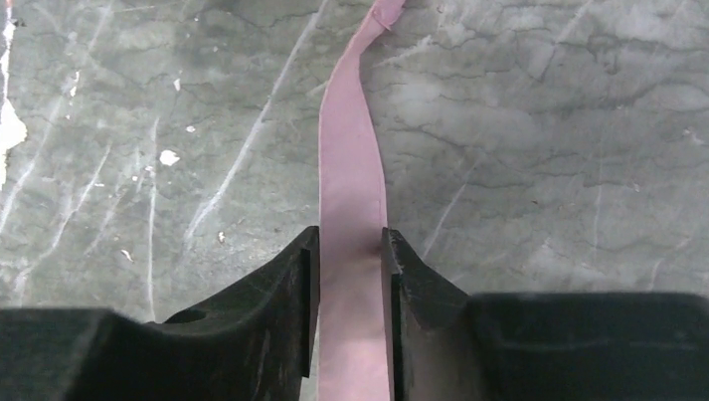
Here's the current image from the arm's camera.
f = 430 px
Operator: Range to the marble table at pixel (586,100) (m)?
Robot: About 0.131 meters.
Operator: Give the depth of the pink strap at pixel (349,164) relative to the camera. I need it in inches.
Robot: About 5.9 inches.
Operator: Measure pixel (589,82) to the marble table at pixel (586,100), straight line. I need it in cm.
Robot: About 0.6 centimeters.
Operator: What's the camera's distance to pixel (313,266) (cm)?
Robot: About 13.3 centimeters.
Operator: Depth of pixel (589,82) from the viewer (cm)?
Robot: About 13.1 centimeters.
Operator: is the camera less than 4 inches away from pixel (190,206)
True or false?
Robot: False.
